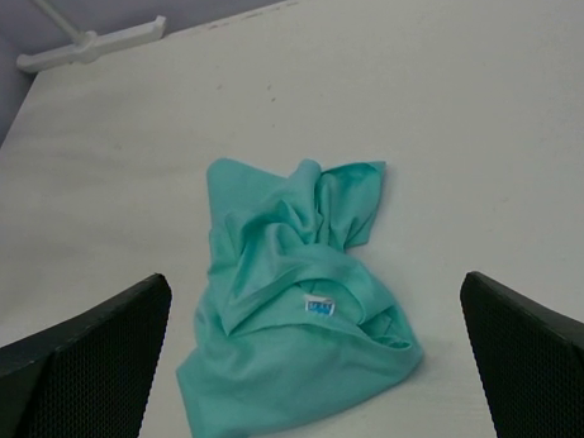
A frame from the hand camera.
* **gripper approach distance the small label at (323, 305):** 12.7 cm
